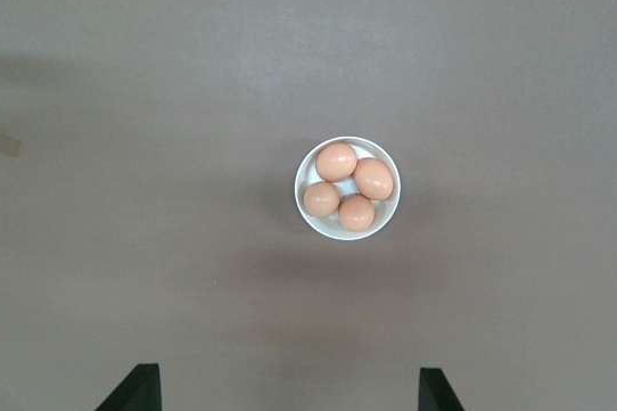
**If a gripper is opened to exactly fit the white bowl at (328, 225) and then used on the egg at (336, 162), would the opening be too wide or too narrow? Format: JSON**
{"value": "too wide"}

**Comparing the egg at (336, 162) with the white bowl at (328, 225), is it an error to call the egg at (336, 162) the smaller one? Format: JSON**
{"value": "no"}

